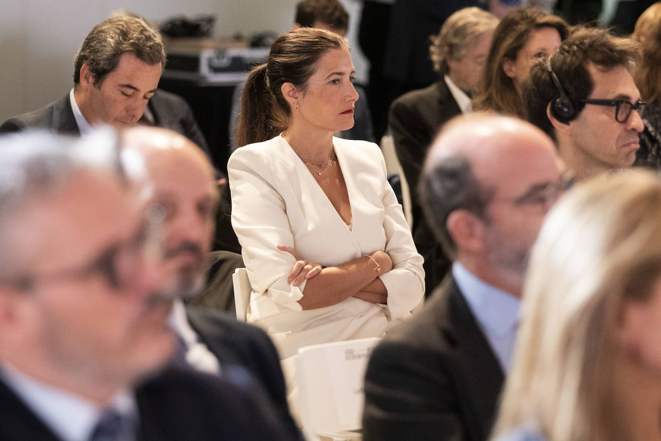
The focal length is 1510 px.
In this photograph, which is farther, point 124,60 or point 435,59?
point 435,59

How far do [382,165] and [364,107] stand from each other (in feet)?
9.44

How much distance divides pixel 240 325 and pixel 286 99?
2823mm

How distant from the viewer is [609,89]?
513 centimetres

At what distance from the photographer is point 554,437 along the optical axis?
195 centimetres

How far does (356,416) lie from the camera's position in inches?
149

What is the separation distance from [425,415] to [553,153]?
2.24ft

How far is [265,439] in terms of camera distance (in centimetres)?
214

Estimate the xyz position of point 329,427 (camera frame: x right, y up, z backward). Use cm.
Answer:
(0, -52, -376)

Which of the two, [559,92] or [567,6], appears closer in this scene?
[559,92]

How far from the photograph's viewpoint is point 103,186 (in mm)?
1819

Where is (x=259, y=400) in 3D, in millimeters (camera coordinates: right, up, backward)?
(-106, -268, -2248)

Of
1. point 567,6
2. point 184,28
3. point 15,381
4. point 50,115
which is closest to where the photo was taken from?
point 15,381

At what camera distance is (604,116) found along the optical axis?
201 inches

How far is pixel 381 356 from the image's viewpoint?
2.66m

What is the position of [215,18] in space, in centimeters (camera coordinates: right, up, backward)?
(-83, 146, -1089)

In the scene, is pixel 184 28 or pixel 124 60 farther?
pixel 184 28

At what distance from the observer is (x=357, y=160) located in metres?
5.36

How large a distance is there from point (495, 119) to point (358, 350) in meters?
0.93

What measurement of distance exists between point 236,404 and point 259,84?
370 centimetres

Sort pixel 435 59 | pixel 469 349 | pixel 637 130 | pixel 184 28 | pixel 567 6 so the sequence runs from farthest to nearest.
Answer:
pixel 567 6 → pixel 184 28 → pixel 435 59 → pixel 637 130 → pixel 469 349

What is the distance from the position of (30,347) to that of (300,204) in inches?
126

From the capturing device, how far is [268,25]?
1166cm
